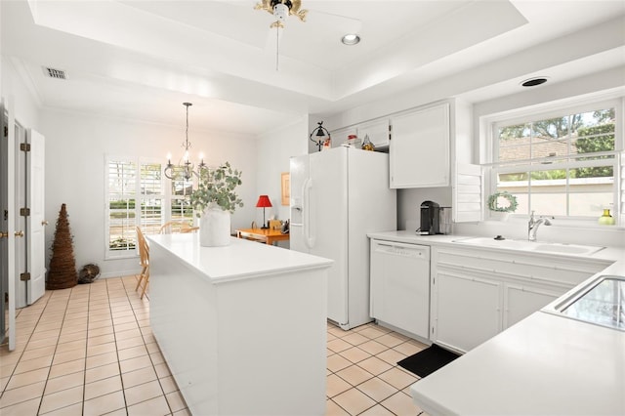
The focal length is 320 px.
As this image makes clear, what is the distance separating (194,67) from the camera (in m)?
2.80

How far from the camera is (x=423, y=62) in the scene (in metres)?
2.76

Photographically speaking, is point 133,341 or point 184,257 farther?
point 133,341

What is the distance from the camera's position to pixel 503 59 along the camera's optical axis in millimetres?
2617

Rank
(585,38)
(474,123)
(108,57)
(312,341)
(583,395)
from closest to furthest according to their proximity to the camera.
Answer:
(583,395)
(312,341)
(585,38)
(108,57)
(474,123)

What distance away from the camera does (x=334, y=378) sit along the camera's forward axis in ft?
7.75

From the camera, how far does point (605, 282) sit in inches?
54.0

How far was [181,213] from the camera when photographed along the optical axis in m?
5.94

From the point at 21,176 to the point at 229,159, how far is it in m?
3.32

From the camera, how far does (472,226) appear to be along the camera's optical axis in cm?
320

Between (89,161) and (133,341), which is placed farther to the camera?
(89,161)

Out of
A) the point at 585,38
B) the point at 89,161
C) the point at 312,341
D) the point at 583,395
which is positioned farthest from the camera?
the point at 89,161

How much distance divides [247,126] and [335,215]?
346 cm

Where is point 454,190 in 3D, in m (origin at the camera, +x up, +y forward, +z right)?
(0.15, 2.93, 1.29)

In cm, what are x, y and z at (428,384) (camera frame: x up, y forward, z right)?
(-33, 60, 22)

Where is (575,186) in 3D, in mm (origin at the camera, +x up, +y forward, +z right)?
(185, 2725, 2219)

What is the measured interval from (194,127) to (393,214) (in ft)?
13.8

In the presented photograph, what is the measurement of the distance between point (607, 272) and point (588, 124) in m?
1.75

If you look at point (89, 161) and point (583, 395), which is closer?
point (583, 395)

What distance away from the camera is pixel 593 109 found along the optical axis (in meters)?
2.62

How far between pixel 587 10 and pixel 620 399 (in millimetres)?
2434

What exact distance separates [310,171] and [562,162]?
7.70ft

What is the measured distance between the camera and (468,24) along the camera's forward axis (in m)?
2.45
